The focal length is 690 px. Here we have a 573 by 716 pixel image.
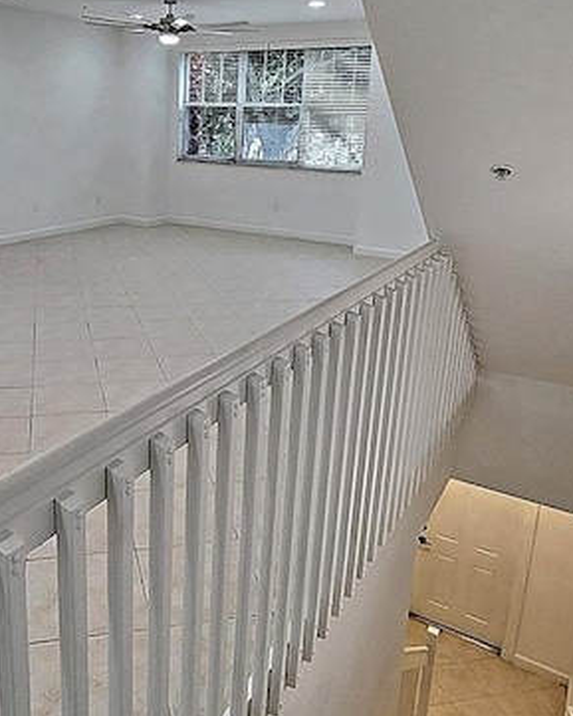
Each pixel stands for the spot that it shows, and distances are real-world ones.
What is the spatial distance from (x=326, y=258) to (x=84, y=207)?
2987 mm

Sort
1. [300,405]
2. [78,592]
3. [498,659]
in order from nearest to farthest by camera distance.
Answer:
[78,592] < [300,405] < [498,659]

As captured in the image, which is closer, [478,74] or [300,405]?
[300,405]

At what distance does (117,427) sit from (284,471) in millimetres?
781

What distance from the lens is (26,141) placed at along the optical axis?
22.6 ft

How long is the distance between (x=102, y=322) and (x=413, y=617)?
4.39 m

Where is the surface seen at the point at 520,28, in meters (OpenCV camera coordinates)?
(0.64, -0.94, 1.97)

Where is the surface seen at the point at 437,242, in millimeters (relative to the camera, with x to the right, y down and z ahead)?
(636, -529, 3140)

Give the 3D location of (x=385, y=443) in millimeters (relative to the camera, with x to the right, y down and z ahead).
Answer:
(342, 296, 2724)

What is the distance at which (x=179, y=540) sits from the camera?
2.78 m

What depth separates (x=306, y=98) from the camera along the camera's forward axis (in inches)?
310

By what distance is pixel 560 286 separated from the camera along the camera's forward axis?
340cm

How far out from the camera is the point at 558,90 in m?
2.18

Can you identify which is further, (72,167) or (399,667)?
(72,167)

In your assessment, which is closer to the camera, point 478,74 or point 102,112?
point 478,74

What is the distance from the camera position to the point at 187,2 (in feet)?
20.0

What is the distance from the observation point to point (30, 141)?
6943 millimetres

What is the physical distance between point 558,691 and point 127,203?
21.7 ft

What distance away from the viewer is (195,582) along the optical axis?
1346mm

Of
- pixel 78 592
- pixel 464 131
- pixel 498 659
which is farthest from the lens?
pixel 498 659

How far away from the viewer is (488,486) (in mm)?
4812

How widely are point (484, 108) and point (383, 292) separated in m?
0.73

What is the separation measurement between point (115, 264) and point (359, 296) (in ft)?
15.8
